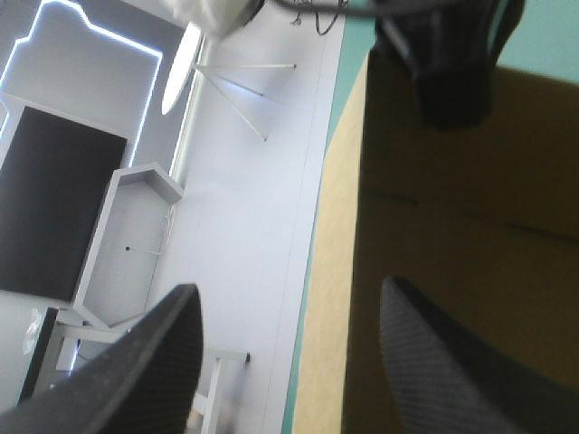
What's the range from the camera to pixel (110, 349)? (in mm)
84 millimetres
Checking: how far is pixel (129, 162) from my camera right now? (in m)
5.240 metres
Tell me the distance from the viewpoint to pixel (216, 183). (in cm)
410.4 centimetres
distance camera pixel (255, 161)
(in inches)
132.5 inches
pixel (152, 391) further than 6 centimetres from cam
Yes
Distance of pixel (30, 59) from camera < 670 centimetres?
Yes
